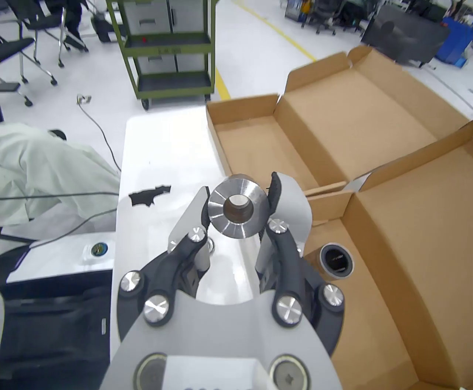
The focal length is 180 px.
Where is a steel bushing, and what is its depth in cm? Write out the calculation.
Position in the image: (236, 210)
Edges: (217, 229), (259, 187)
Apparent size = sqrt((259 - 217)^2 + (229 - 187)^2) = 59 px
True size: about 3.7 cm
Depth = focal length * true size / apparent size = 180 * 3.7 / 59 = 11.3 cm
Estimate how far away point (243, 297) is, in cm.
28.5
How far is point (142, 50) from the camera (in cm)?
115.9
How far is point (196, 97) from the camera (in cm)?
161.2
